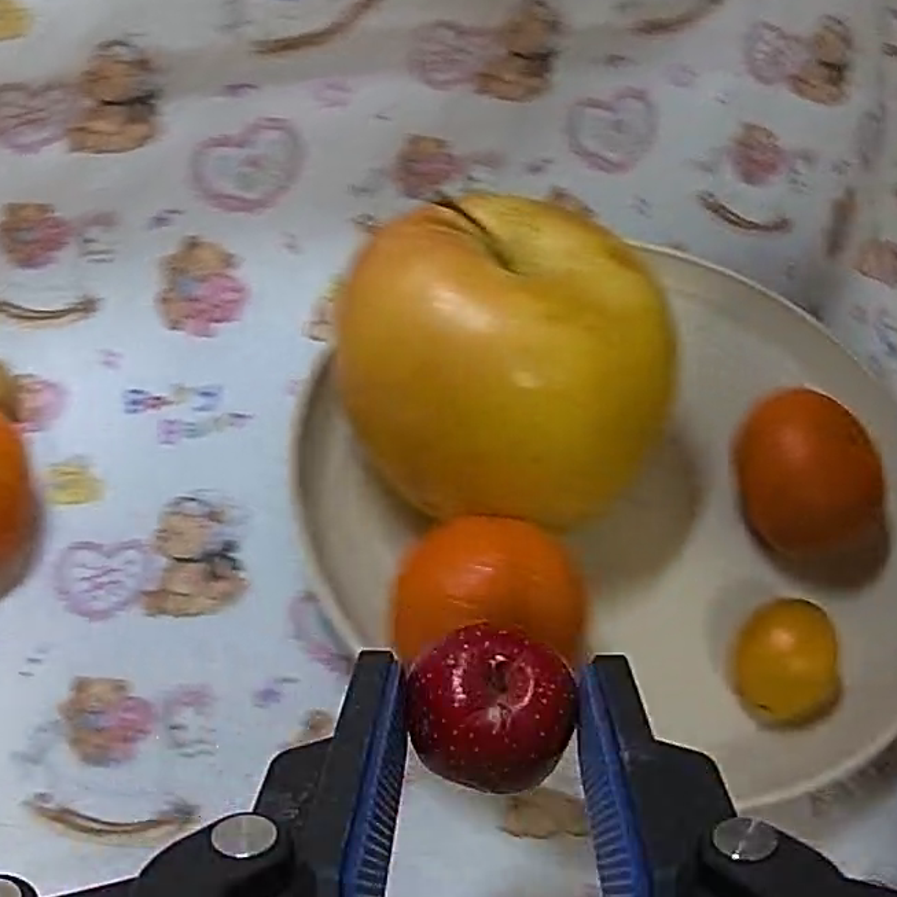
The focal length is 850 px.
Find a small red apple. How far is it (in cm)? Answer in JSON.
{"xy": [489, 705], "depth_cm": 11.4}
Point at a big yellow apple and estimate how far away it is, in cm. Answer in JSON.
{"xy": [504, 345], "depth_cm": 17.9}
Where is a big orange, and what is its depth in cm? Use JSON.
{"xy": [474, 569], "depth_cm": 17.5}
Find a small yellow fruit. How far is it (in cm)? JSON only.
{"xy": [787, 643], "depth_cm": 19.4}
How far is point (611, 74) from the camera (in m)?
0.275
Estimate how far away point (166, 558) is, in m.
0.216
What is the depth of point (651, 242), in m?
0.312
